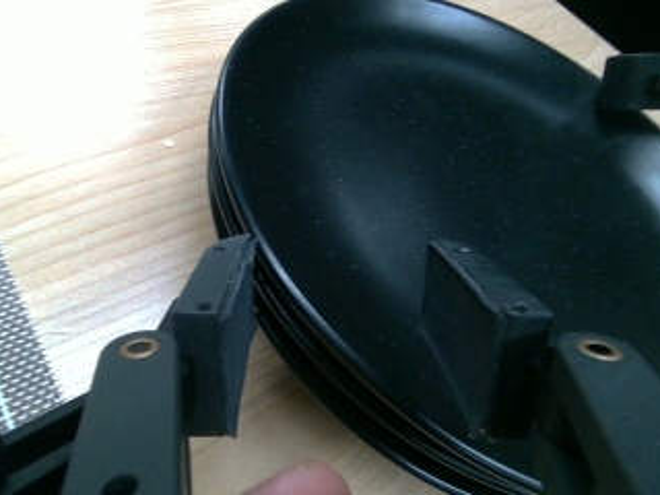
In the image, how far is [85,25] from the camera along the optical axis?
19.4 centimetres

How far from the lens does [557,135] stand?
22.6cm

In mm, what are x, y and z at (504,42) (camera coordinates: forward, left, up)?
(225, -85, 101)

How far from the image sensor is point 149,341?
2.65 inches

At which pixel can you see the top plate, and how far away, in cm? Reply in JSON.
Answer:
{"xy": [483, 155], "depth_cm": 21.0}

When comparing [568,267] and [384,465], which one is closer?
[384,465]

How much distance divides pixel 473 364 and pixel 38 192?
143 mm

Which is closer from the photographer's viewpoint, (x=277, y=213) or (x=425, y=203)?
(x=277, y=213)

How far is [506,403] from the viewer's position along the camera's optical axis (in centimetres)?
7.4

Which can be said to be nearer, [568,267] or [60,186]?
[60,186]

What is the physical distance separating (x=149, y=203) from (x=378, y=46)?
0.125 m

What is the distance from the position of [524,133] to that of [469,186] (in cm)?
5.2

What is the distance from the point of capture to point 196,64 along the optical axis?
20.6cm

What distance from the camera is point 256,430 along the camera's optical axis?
0.421ft

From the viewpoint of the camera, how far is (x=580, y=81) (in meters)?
0.227

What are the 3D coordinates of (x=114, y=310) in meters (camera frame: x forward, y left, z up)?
(0.132, 0.066, -0.019)

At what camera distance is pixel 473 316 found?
80mm

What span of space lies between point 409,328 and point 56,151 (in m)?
0.136
